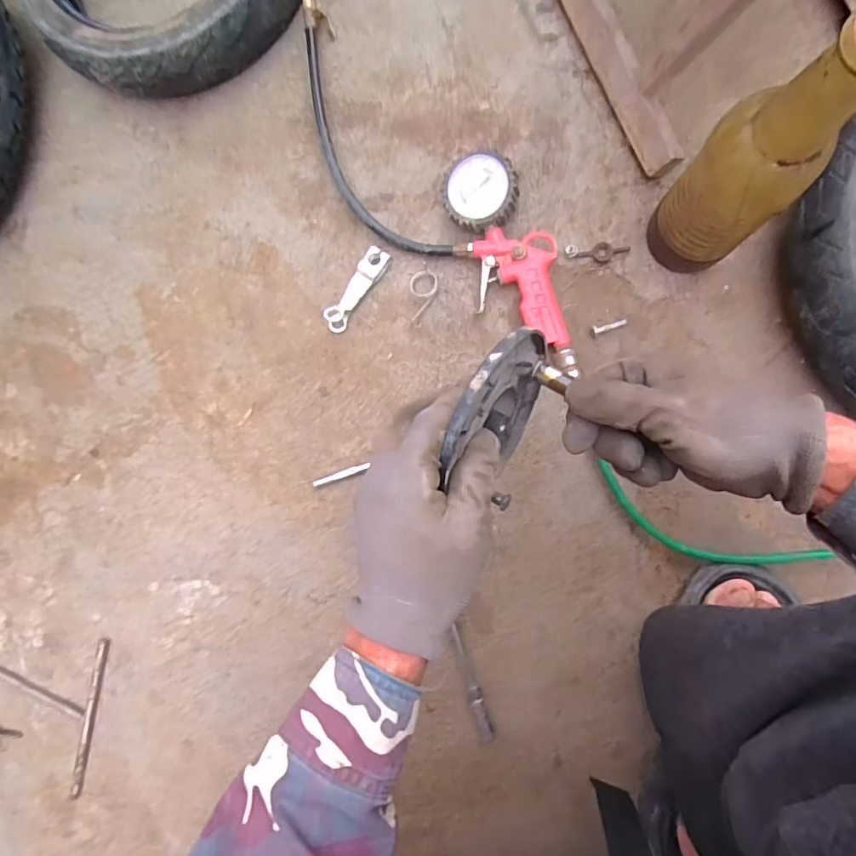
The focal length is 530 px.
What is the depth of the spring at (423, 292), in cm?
53.1
